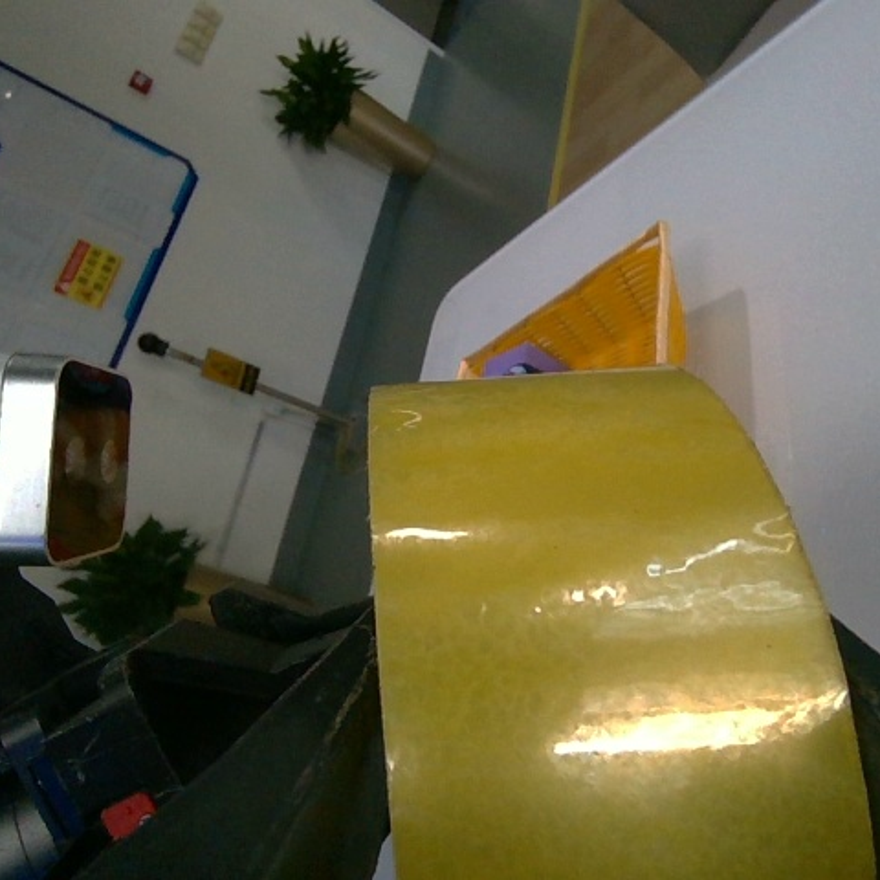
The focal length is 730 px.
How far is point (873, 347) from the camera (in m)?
0.423
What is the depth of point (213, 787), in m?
0.063
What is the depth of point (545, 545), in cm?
8.0
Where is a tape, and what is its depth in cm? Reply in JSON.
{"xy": [594, 605], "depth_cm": 7.7}
